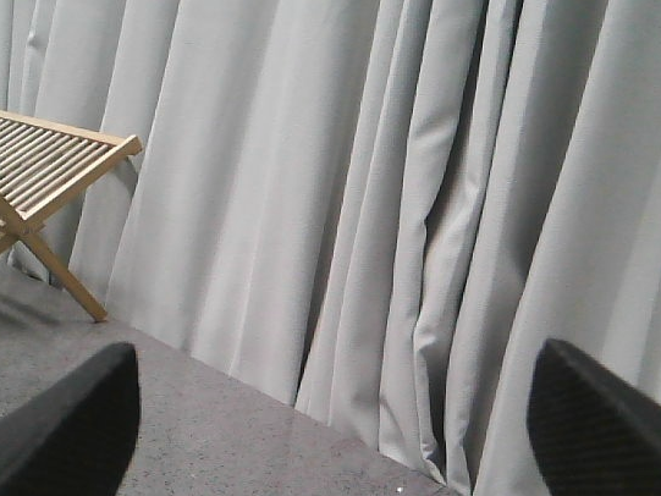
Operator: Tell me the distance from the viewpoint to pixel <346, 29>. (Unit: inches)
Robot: It's roughly 27.3 in from the lens.
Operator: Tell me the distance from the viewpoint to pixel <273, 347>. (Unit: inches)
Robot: It's roughly 29.3 in from the lens.
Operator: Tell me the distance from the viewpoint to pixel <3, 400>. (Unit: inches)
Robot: It's roughly 23.8 in from the lens.
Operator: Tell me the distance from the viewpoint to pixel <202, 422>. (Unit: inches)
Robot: It's roughly 25.3 in from the lens.
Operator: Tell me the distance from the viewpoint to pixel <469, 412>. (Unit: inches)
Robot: It's roughly 23.1 in from the lens.
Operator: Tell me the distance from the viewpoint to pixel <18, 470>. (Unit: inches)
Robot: It's roughly 3.0 in from the lens.
